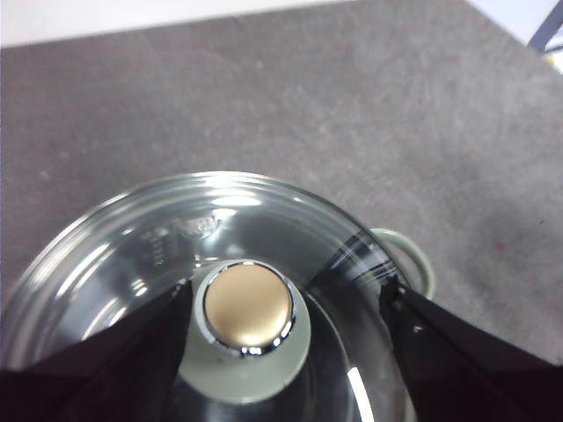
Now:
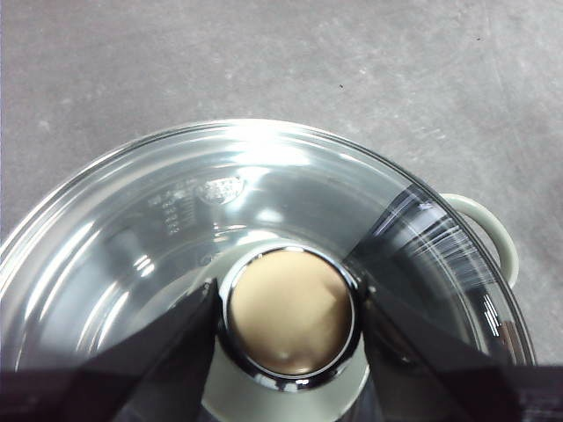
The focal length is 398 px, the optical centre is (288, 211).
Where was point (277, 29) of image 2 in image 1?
[249, 94]
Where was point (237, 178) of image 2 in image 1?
[212, 217]
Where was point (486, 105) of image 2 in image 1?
[426, 156]
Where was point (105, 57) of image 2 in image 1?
[99, 118]
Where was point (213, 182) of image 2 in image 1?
[192, 221]
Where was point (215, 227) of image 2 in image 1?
[196, 258]
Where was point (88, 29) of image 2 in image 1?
[84, 94]
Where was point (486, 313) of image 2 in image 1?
hidden
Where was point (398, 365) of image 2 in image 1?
on the gripper
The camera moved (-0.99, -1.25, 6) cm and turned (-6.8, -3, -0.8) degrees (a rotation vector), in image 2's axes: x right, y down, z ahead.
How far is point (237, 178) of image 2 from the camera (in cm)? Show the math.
Same point in image 1: (212, 217)
Lens distortion: small
With the camera's turn undone = (212, 217) rotated by (6.8, 3, 0.8) degrees = (233, 169)
Disparity in y = 169 - 178 = -9 px, too small to triangulate
Estimated depth ~ 22.2 cm
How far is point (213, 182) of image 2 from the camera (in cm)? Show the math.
Same point in image 1: (192, 221)
Lens distortion: small
With the camera's turn undone = (192, 221) rotated by (6.8, 3, 0.8) degrees = (214, 173)
Disparity in y = 173 - 182 = -9 px, too small to triangulate
Estimated depth ~ 21.9 cm
